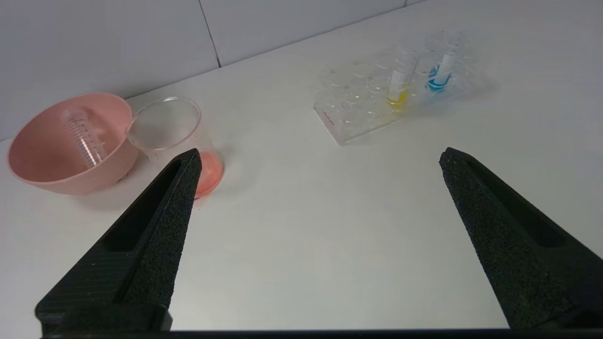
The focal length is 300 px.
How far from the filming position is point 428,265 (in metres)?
0.333

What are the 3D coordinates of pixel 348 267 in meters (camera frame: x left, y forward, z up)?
(-0.056, 0.339, -0.112)

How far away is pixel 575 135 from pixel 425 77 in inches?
8.58

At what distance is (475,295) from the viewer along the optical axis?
0.312 meters

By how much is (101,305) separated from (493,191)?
0.346 ft

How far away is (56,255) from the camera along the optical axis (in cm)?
37.2

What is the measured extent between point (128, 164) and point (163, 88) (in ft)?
0.616

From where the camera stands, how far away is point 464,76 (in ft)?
1.626

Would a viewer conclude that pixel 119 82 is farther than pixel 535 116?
Yes

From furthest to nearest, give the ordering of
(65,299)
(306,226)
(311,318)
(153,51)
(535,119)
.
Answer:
1. (153,51)
2. (535,119)
3. (306,226)
4. (311,318)
5. (65,299)

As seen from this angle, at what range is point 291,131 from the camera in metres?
0.455

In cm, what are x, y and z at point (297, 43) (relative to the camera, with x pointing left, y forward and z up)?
(0.1, 57.3, 23.5)

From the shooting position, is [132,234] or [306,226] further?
[306,226]

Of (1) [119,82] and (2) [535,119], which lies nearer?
(2) [535,119]

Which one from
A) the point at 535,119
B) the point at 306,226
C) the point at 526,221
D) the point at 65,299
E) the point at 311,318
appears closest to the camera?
the point at 65,299

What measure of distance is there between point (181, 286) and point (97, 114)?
0.922ft

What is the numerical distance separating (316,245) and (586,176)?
0.353 meters

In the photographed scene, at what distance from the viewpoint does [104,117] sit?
439mm

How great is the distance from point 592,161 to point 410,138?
0.230 m

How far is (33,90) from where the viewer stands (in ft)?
1.460

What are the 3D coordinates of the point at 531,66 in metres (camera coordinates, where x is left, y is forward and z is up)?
(-0.388, 0.500, 0.168)

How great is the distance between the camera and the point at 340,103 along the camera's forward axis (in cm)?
47.9

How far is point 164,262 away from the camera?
0.084 meters
